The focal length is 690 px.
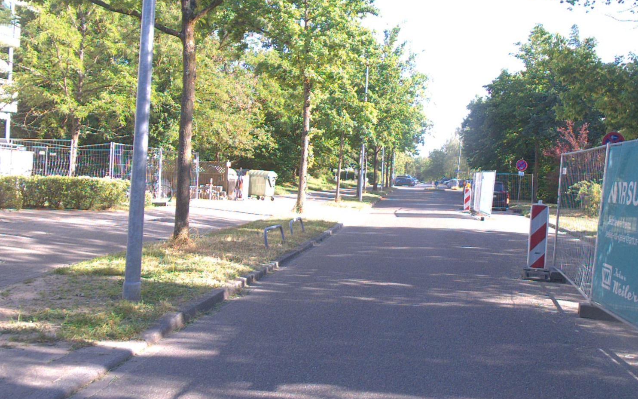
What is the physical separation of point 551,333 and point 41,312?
5.21 m

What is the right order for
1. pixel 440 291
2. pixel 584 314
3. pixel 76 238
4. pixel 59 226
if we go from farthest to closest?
pixel 59 226 → pixel 76 238 → pixel 440 291 → pixel 584 314

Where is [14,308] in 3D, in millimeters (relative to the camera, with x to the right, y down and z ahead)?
(-3126, 1063, 7260)

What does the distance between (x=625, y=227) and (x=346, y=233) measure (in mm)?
12909

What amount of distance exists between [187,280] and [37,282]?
6.06ft

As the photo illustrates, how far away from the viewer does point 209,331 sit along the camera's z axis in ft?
23.0

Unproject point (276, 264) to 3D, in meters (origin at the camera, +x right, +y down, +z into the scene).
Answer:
(-0.72, 1.06, 12.01)

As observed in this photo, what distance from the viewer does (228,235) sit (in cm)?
1560

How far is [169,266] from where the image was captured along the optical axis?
10.1 metres

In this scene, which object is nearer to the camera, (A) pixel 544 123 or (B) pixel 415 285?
(B) pixel 415 285

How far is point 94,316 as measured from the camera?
6881 millimetres

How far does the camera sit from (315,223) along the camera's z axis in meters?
21.2

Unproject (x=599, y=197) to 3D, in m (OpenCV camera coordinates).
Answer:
(3.58, -0.02, 8.75)

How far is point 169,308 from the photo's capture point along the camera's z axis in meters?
7.50

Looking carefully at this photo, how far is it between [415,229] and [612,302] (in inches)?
548

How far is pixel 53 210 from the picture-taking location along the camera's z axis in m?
19.7

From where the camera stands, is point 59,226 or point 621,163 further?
point 59,226

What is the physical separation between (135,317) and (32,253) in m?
4.83

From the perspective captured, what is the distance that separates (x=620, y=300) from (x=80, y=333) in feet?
17.9

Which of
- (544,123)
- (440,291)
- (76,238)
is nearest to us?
(440,291)

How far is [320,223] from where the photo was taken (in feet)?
70.8

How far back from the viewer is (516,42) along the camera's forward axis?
163 ft

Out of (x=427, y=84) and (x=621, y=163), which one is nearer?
(x=621, y=163)
